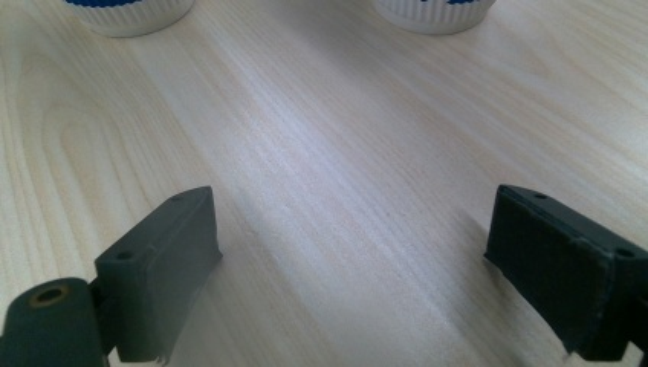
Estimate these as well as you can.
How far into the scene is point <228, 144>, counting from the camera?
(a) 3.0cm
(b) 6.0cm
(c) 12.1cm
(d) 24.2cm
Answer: c
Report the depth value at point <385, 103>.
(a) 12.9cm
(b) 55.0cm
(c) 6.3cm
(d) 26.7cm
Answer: a
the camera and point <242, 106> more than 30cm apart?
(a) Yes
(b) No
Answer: b
